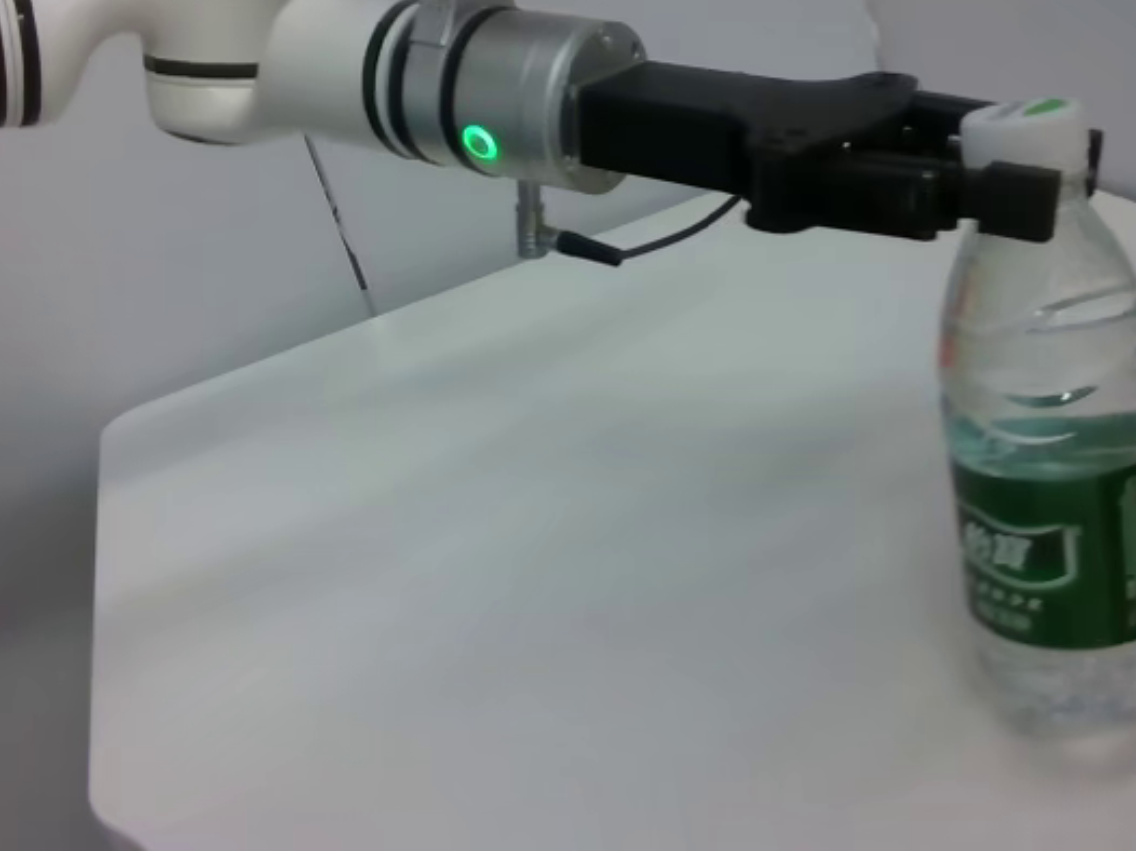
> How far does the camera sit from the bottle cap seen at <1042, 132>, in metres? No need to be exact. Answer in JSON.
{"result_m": 0.36}
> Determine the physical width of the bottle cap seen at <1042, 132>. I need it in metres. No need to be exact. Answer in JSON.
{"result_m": 0.02}
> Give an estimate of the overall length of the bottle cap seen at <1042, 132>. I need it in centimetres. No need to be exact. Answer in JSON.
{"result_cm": 3}
